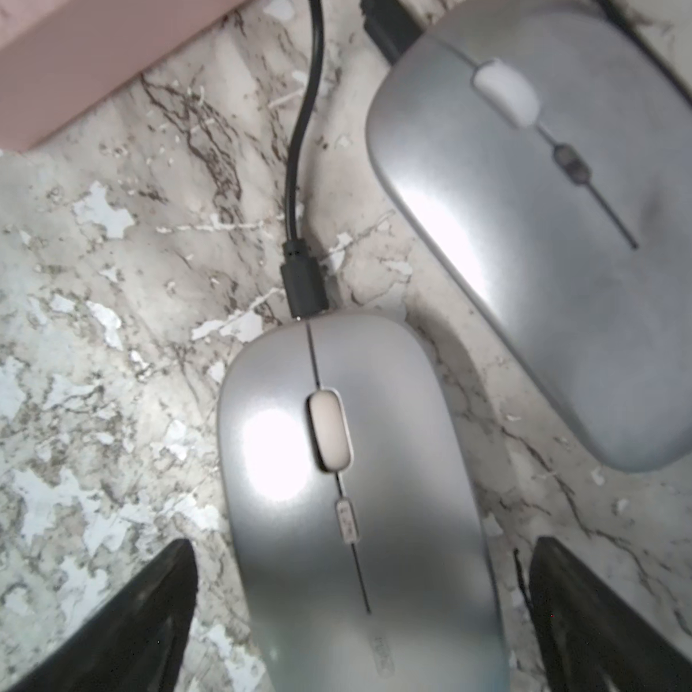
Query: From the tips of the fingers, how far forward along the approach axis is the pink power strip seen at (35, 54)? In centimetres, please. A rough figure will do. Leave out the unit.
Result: 4
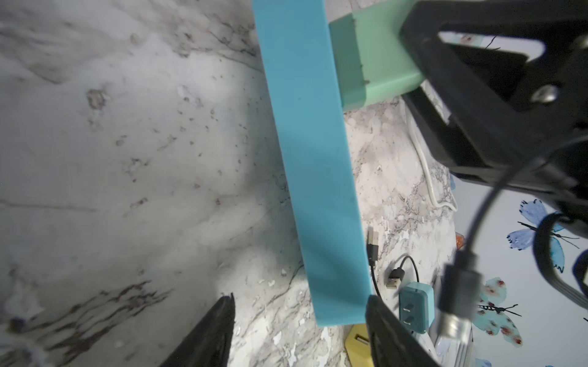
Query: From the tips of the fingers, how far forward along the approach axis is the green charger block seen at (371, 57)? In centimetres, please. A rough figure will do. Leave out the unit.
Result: 5
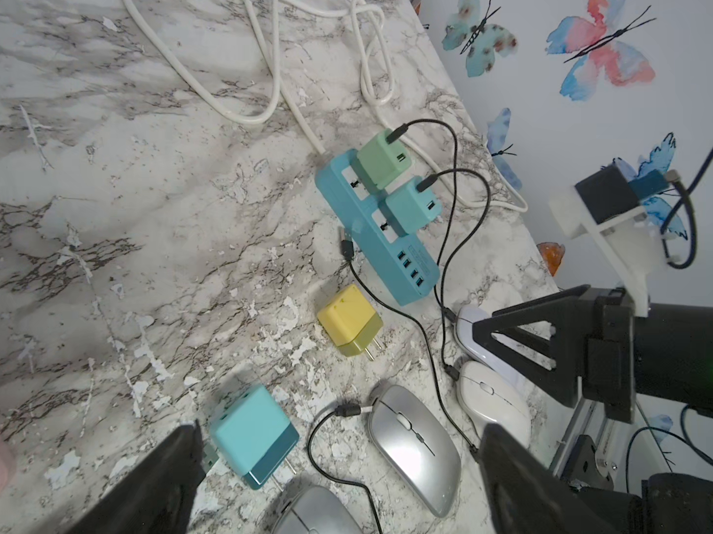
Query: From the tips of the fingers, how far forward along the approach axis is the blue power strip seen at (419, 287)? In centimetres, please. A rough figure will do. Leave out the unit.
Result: 22
